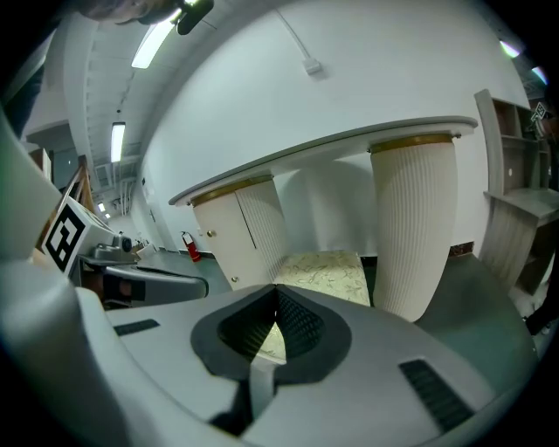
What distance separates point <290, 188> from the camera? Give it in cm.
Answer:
I'd estimate 82.9 cm.
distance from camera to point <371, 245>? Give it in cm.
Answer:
The depth is 72.7 cm.
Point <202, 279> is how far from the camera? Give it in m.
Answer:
About 0.122 m from the camera.
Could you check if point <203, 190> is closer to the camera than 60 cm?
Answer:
Yes.
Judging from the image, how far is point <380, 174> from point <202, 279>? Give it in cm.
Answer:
Roughly 47.7 cm in a straight line.
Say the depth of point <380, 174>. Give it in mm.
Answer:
323 mm.
